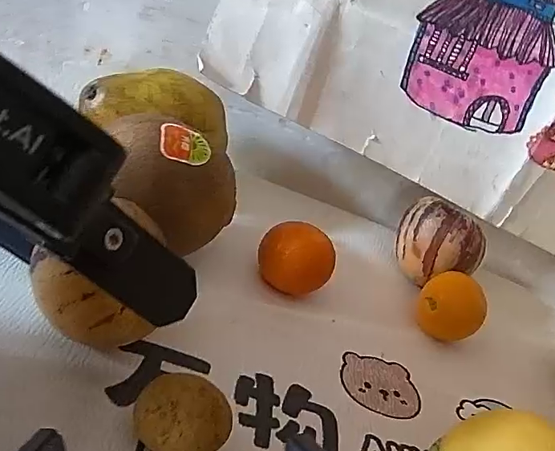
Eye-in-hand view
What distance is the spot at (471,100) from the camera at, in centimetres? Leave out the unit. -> 30.8
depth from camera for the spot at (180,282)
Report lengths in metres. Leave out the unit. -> 0.148
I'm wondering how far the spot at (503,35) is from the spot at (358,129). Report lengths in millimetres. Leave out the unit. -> 95
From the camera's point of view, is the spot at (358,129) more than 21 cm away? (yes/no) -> yes
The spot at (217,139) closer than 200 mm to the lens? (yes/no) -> no
